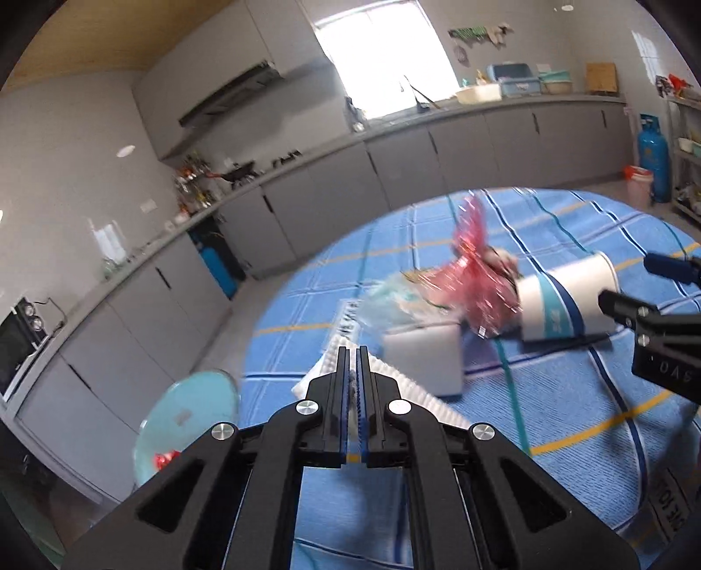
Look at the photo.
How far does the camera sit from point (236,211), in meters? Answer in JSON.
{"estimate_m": 2.0}
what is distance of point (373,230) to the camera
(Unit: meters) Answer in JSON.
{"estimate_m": 0.5}
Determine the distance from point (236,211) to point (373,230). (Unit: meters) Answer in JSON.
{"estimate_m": 1.8}
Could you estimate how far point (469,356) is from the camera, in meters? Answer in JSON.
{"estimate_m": 0.2}
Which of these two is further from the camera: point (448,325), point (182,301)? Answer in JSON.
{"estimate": "point (182,301)"}
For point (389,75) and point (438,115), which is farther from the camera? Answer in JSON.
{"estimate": "point (389,75)"}
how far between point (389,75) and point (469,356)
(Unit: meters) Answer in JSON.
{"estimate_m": 2.4}
